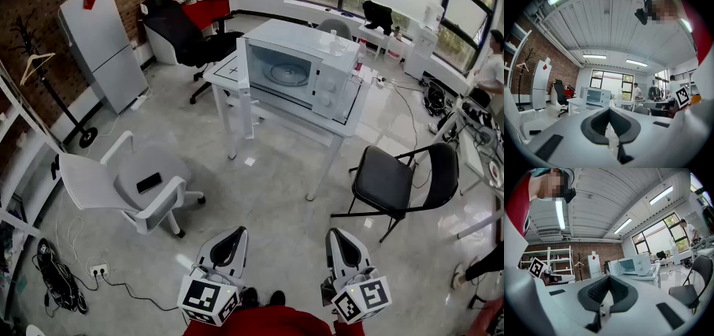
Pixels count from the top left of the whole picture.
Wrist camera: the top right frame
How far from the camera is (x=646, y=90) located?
11.778ft

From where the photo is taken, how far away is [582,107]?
0.391m

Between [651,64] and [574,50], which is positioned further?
[651,64]

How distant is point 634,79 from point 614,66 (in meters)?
1.899

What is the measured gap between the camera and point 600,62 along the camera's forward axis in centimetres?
312.1

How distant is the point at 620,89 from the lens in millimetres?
3215

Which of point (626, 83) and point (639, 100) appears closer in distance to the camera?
point (639, 100)

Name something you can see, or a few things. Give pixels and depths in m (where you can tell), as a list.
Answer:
- microwave [597, 96]: 0.670 m
- open door [582, 92]

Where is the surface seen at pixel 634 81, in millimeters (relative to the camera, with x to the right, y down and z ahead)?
(1948, -170, 3657)

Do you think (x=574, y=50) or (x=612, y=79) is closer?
(x=574, y=50)

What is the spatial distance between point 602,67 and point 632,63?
6.739ft

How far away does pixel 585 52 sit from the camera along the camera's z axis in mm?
2164

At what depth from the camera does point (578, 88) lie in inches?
128.85

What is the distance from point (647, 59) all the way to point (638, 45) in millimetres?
813

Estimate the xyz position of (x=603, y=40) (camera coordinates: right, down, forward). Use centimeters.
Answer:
(-21.4, -164.8, 149.7)

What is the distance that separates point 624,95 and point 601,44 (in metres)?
3.510

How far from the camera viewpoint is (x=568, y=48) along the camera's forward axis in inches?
69.41

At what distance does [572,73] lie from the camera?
109.05 inches
